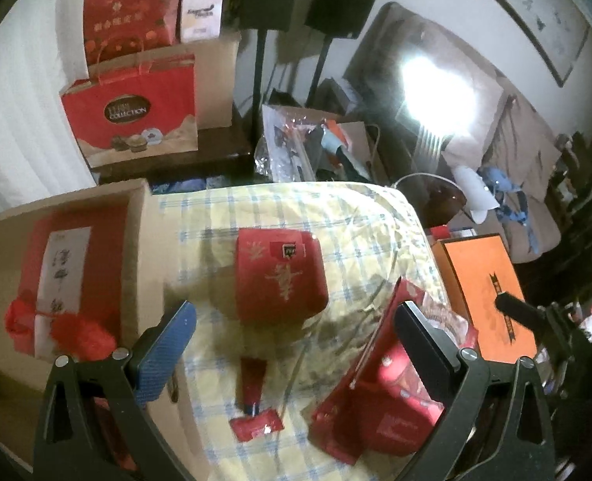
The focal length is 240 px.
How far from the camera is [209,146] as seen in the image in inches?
22.72

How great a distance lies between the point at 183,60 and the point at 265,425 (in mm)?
620

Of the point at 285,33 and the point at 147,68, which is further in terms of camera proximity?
the point at 285,33

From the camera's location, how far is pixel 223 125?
0.614 m

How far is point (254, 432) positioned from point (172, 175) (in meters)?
0.586

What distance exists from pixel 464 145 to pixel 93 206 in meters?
1.136

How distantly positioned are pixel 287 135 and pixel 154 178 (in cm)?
37.5

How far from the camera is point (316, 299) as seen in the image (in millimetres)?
194

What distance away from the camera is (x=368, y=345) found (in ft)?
0.715

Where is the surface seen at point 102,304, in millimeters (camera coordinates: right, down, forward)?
(-119, 41, 110)

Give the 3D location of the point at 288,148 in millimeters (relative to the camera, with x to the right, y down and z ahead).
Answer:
(-19, -237, 593)

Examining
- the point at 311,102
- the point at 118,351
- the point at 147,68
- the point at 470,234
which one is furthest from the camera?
the point at 311,102

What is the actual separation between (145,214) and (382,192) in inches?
13.06

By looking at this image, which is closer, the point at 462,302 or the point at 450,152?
the point at 462,302

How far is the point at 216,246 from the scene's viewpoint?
0.259m

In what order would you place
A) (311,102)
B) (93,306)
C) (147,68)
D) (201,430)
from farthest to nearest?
(311,102), (147,68), (201,430), (93,306)

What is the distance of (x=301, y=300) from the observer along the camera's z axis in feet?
0.621

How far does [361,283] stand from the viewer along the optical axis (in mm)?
277

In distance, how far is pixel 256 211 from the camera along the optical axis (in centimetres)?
29.2

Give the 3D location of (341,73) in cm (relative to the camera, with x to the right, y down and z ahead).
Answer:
(20.4, -73.5, 87.0)

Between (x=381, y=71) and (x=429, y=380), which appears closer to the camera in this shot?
(x=429, y=380)

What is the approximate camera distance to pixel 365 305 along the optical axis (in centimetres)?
26.3

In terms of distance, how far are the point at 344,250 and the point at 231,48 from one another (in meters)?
0.513
